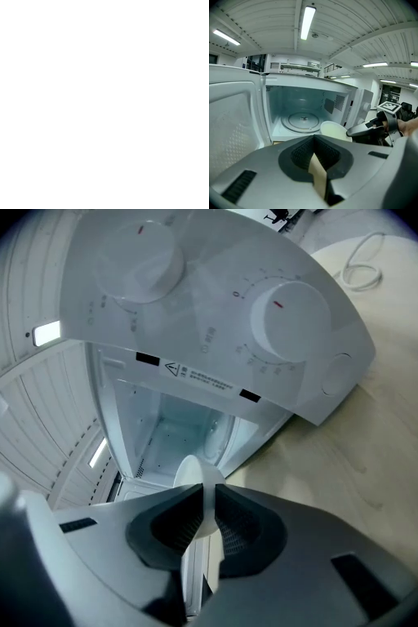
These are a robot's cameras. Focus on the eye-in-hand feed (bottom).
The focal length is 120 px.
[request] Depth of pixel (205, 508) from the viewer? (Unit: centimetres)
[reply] Around 9.9 centimetres.
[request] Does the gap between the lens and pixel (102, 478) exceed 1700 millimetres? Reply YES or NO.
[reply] YES
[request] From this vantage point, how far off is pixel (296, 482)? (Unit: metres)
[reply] Looks like 0.126 metres.
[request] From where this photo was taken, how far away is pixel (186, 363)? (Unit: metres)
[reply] Its depth is about 0.094 metres.
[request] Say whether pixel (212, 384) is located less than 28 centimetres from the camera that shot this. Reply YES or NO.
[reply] YES
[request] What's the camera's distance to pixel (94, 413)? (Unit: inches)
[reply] I'd estimate 87.7 inches.
